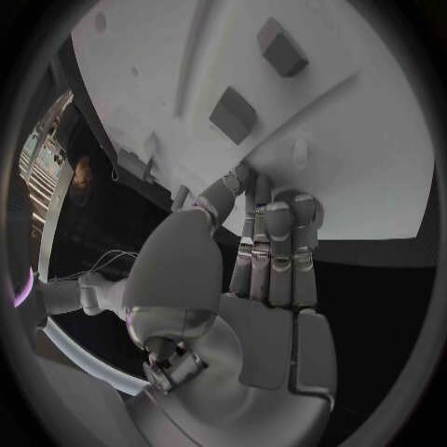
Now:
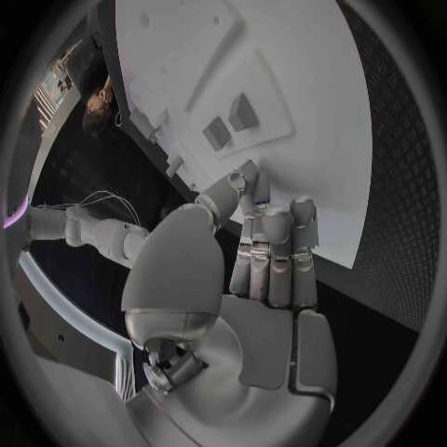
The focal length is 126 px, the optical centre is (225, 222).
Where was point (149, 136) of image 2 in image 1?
[143, 176]
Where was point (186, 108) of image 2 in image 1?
[177, 111]
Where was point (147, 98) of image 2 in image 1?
[129, 128]
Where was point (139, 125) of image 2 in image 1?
[129, 166]
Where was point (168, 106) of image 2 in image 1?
[154, 126]
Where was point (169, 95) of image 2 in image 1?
[151, 108]
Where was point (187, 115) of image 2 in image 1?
[180, 123]
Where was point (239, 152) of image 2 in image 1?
[266, 141]
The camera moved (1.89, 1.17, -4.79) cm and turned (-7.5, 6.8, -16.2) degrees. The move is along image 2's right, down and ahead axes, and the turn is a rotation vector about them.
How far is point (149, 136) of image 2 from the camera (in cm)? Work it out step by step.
Match in image 1: (143, 176)
Lens distortion: too large to triangulate
Depth ≈ 19.8 cm
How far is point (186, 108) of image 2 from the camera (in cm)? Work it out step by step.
Match in image 1: (177, 111)
Lens distortion: too large to triangulate
Depth ≈ 11.6 cm
